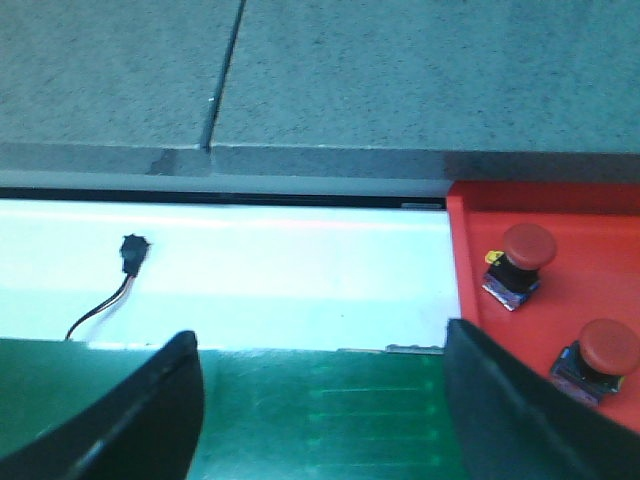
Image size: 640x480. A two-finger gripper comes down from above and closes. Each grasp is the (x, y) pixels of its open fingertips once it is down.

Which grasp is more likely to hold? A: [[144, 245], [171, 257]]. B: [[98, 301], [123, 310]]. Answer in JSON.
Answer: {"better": "B", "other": "finger_hits_object"}

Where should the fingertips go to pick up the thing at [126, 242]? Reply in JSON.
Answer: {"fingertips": [[101, 294], [129, 308]]}

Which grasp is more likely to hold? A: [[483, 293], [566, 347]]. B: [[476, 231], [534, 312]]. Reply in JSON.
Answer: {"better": "B", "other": "misses"}

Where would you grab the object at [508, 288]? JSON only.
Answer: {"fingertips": [[482, 247], [556, 284]]}

